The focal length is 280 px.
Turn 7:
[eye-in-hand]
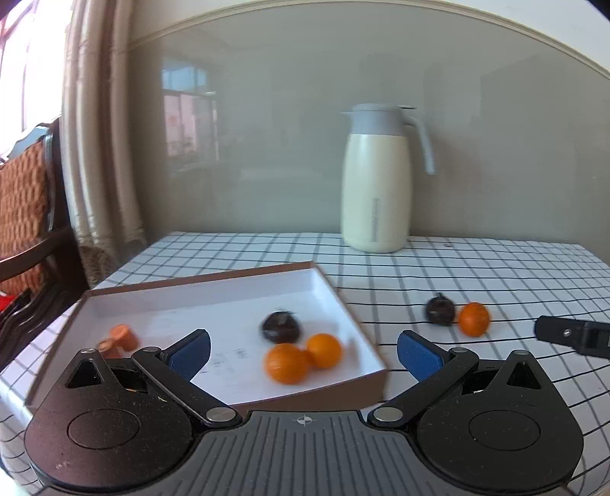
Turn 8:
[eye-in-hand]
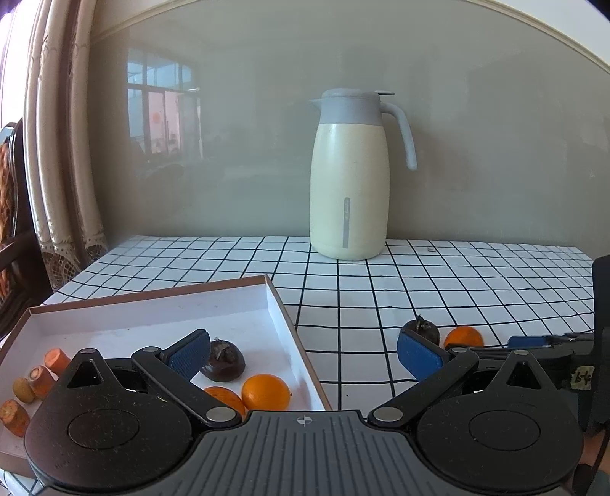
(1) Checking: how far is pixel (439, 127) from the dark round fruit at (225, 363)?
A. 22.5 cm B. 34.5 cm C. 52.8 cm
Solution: C
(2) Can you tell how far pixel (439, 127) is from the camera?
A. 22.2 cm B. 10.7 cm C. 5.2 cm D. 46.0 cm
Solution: D
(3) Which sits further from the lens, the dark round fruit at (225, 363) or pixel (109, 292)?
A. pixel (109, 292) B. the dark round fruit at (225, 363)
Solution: A
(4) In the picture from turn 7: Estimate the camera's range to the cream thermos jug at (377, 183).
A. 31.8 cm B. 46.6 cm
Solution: B
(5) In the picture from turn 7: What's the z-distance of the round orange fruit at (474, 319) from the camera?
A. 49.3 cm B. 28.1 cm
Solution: B
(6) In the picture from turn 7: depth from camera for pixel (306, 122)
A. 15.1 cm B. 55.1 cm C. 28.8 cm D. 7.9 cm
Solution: B
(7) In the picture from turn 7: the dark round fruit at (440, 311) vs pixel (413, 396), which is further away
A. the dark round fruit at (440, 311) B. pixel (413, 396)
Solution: A
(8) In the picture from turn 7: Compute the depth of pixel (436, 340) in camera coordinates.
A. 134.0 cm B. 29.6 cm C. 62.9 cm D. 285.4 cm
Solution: B
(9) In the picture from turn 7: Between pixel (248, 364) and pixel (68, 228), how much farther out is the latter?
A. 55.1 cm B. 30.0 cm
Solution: B
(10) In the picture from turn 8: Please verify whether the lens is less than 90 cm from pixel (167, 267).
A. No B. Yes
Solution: B
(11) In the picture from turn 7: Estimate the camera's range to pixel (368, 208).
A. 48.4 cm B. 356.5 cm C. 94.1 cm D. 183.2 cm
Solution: A
